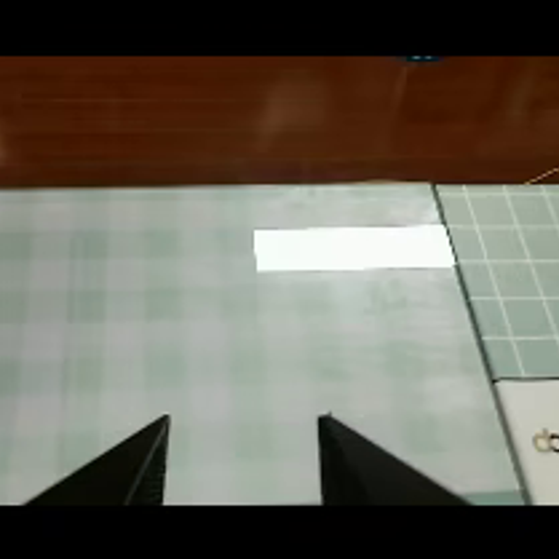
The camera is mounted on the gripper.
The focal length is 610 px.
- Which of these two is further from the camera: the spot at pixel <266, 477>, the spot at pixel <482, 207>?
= spot at pixel <482, 207>
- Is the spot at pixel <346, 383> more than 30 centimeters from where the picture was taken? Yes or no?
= Yes
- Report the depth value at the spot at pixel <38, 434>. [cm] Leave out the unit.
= 54.8
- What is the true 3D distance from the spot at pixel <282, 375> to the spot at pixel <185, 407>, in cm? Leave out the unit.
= 10.0
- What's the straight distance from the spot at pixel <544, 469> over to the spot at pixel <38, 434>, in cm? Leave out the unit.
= 47.2
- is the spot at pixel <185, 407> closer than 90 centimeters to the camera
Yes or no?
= Yes
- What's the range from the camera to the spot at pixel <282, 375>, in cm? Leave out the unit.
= 60.6
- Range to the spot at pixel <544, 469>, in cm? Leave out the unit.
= 58.4
